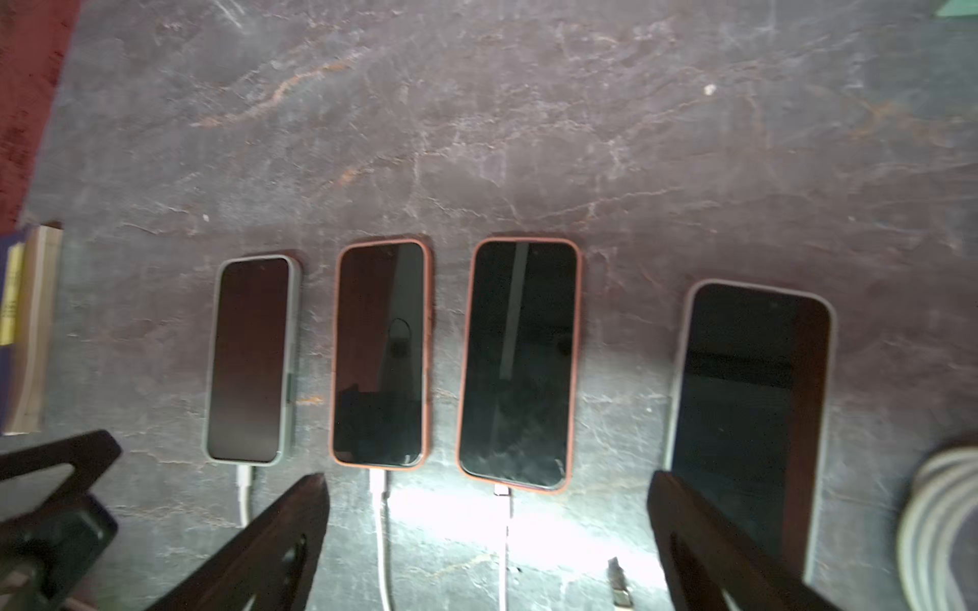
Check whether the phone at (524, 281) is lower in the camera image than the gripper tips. No.
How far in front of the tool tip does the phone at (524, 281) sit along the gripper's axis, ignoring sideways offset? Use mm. Approximately 152 mm.
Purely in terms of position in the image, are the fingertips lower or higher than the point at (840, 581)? The fingertips are higher in the image.
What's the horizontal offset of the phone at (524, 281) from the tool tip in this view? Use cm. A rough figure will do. Something like 3 cm to the right.
